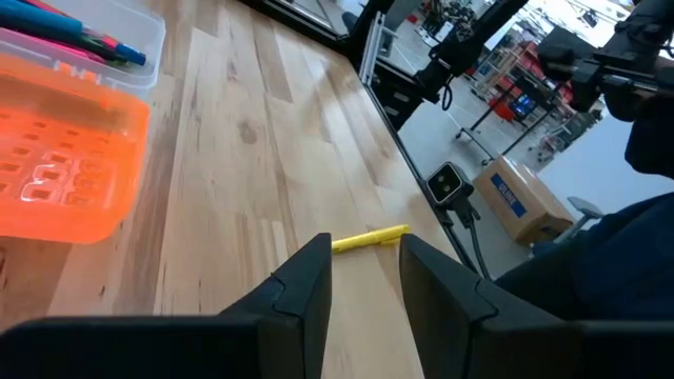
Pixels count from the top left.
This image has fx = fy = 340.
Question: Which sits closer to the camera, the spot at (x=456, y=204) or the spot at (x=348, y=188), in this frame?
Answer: the spot at (x=348, y=188)

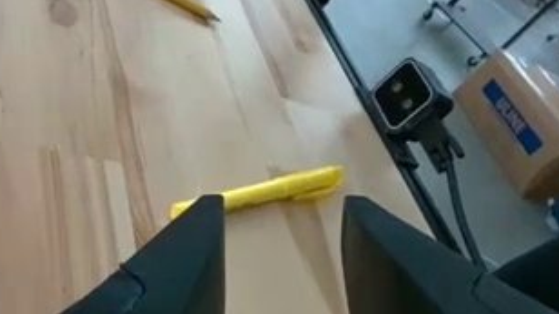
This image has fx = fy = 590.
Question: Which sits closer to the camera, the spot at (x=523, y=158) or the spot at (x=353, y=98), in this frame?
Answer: the spot at (x=353, y=98)

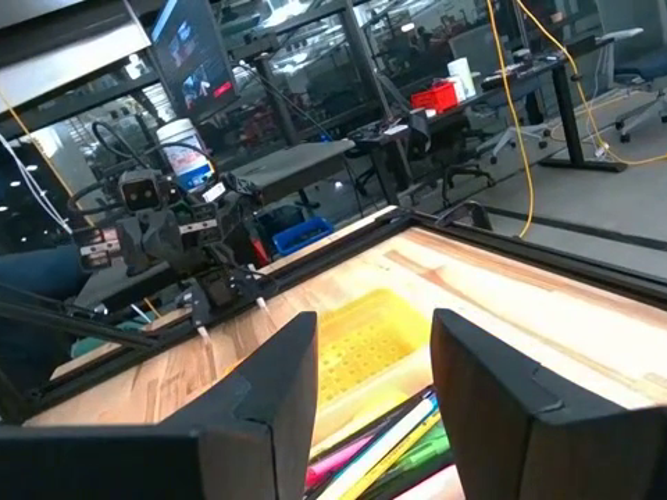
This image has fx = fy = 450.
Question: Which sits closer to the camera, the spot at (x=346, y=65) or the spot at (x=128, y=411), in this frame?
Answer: the spot at (x=128, y=411)

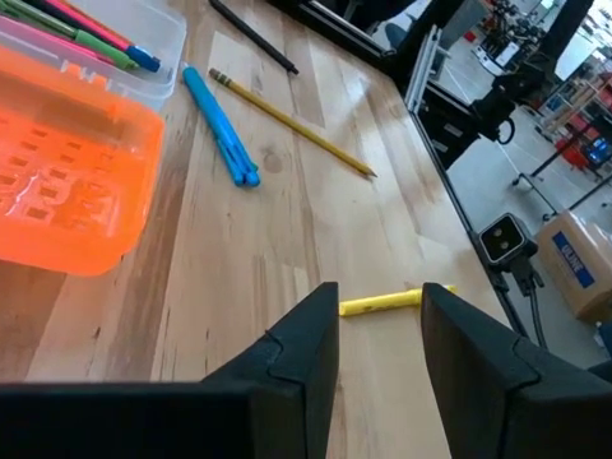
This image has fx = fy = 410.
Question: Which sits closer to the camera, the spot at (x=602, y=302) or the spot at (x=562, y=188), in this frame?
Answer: the spot at (x=602, y=302)

